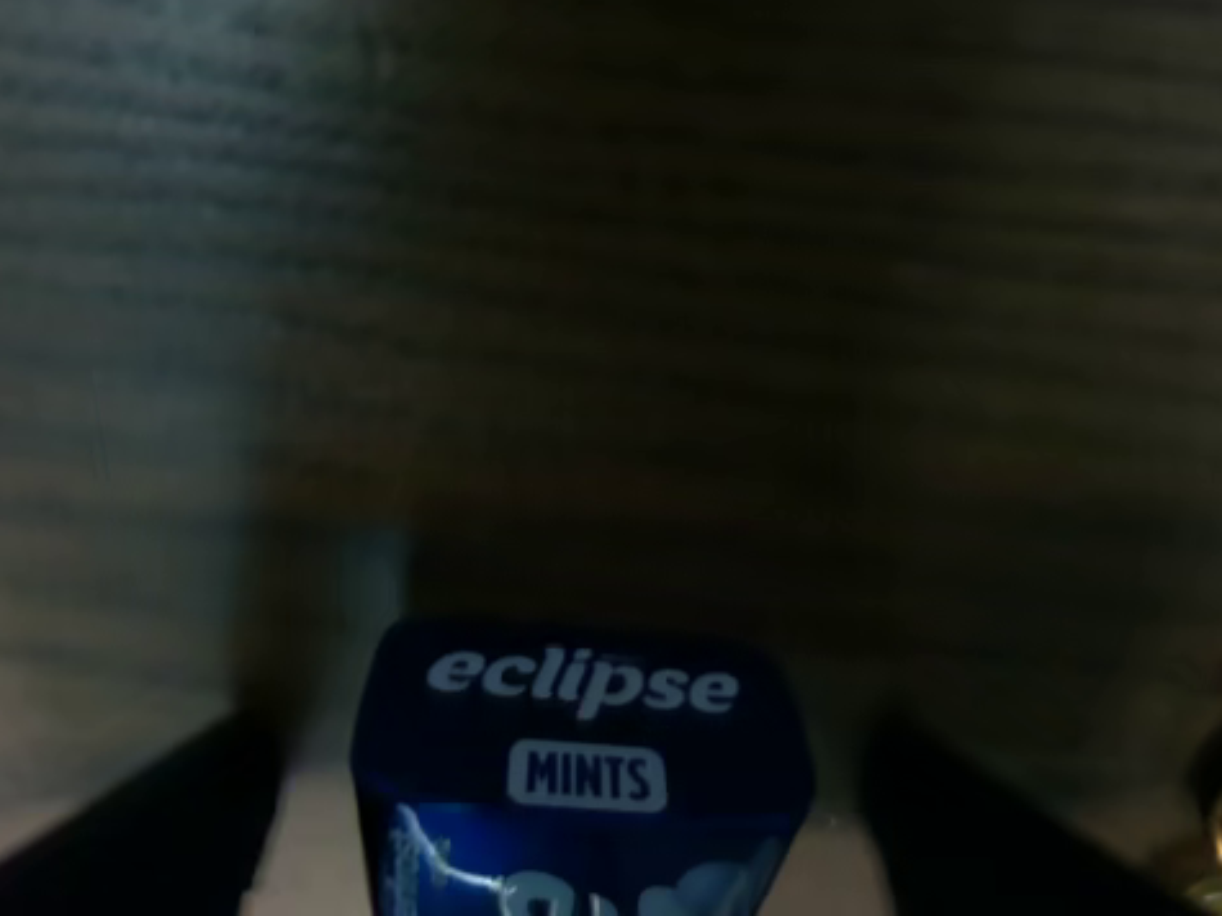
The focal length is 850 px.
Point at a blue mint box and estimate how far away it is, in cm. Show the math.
Pixel: (580, 762)
Opposite edges: (353, 768), (811, 768)
Size in pixels = 811 - 353 = 458 px
True size ≈ 3.9 cm
Depth = focal length * true size / size in pixels = 850 * 3.9 / 458 = 7.2 cm
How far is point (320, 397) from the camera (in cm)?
7.4
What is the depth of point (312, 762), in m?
0.079
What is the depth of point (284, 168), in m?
0.065
